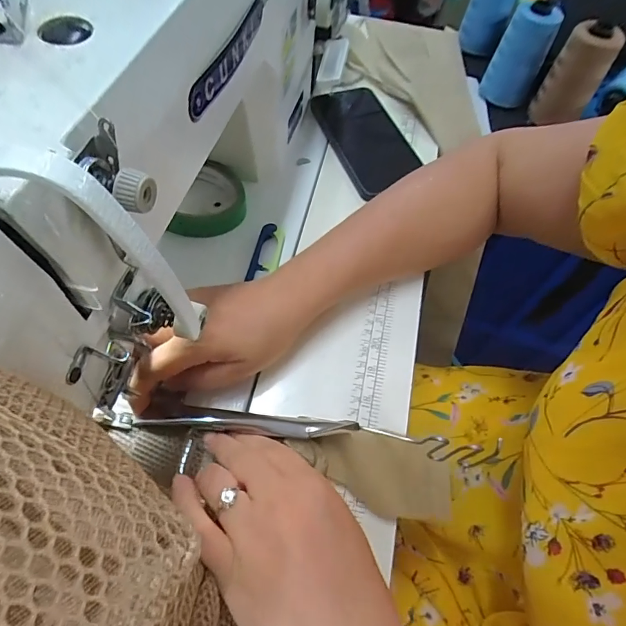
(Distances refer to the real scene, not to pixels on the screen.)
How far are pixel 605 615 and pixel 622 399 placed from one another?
0.101 metres

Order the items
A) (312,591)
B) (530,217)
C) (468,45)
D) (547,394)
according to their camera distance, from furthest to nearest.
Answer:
(468,45), (530,217), (547,394), (312,591)

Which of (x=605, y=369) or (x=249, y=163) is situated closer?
(x=605, y=369)

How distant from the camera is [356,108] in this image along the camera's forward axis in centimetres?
50.0

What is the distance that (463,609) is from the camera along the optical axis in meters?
0.358

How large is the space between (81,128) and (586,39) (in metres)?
0.544

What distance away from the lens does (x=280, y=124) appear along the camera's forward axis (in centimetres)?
42.6

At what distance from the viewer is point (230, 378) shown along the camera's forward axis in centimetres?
31.0

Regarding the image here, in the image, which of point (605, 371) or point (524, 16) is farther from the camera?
point (524, 16)

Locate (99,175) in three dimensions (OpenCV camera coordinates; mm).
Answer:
(-75, -48, 149)

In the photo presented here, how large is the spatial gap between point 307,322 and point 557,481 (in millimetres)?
189

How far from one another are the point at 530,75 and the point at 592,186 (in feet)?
1.256

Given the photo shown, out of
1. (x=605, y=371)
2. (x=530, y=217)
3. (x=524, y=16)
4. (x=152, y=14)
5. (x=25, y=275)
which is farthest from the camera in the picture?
(x=524, y=16)

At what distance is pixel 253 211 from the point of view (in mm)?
451

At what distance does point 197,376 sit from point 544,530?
0.759ft

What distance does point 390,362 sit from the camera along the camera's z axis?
35.0 centimetres

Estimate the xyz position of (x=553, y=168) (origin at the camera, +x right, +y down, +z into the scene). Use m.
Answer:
(0.187, -0.112, 0.334)

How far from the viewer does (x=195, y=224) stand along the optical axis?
0.396 meters

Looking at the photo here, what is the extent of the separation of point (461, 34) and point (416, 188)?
422mm

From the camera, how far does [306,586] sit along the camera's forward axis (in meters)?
0.199

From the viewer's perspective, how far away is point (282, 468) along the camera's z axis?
24.1cm

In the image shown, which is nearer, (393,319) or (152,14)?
(152,14)

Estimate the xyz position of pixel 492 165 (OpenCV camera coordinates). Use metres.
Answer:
(0.147, -0.121, 0.350)
